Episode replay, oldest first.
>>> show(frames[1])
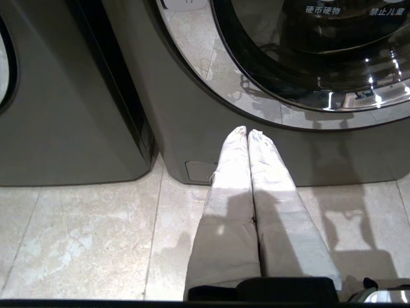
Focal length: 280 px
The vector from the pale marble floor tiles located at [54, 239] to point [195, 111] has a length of 548 millimetres.
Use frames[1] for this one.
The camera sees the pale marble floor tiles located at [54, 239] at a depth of 757 millimetres.
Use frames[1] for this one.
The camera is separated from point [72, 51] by 424 millimetres.
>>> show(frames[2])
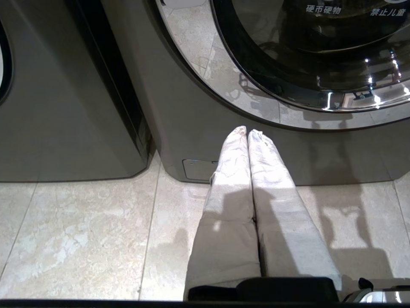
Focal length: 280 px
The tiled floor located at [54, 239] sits 747 millimetres from the camera.
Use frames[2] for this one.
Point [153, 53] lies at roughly 391 millimetres from the camera.
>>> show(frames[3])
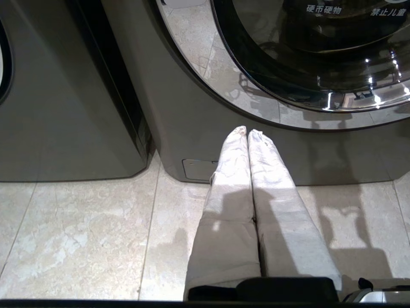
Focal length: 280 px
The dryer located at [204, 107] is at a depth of 479 millimetres.
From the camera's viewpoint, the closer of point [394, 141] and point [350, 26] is point [350, 26].
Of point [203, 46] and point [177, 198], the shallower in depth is point [203, 46].
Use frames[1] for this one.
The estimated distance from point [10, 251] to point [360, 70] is 899 millimetres.
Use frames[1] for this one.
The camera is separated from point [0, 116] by 532 millimetres.
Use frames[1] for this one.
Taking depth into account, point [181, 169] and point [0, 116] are 379 millimetres apart.
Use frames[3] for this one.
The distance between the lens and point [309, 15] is 337 millimetres.
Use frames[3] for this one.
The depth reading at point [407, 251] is 677 millimetres.
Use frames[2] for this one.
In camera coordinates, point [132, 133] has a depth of 662 millimetres.
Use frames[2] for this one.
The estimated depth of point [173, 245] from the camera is 721 millimetres.
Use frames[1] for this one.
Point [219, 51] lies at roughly 362 millimetres from the camera.
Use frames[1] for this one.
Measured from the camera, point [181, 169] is 716 millimetres away.
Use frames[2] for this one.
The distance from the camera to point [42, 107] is 514 millimetres.
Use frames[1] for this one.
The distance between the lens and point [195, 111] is 494 millimetres.
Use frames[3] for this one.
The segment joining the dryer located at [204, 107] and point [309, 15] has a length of 211 millimetres.
